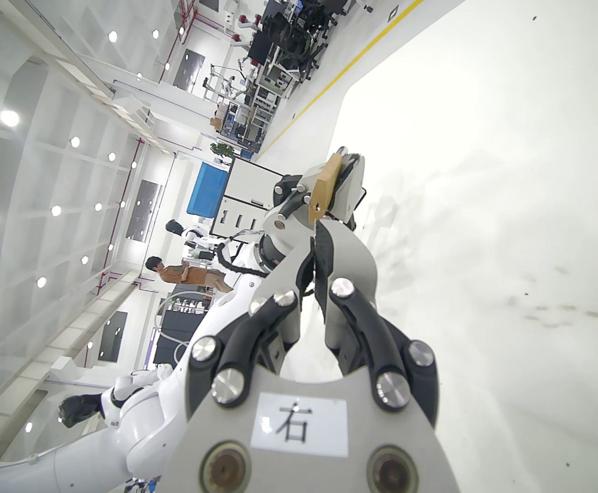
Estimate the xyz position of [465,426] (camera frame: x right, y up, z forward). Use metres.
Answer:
(0.131, -0.159, 0.173)

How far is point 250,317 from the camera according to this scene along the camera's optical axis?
0.260ft

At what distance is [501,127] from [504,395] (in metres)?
0.227

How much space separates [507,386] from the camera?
0.510 feet

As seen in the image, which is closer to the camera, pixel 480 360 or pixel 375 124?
pixel 480 360

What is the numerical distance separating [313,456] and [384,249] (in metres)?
0.280

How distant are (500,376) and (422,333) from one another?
0.239 feet

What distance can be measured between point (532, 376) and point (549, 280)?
6.7cm

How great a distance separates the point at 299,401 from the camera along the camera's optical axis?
5.4cm

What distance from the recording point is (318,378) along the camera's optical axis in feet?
1.227

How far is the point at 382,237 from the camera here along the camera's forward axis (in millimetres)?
311

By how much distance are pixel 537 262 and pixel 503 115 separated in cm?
14.0

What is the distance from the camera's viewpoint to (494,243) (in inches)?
7.36

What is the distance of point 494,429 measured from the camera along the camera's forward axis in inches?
6.08

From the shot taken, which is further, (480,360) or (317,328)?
(317,328)

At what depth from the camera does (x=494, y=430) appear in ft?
0.506

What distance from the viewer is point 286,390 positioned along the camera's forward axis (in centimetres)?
5.6

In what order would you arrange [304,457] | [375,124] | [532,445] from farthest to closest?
[375,124]
[532,445]
[304,457]

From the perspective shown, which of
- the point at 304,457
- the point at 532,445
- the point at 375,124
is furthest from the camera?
the point at 375,124

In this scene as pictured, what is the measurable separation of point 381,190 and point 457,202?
0.120m

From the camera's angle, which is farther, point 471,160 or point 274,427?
point 471,160

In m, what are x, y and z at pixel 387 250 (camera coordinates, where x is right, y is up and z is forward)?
(0.110, -0.022, 0.298)

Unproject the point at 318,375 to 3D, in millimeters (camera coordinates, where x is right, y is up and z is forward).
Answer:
(23, -241, 376)
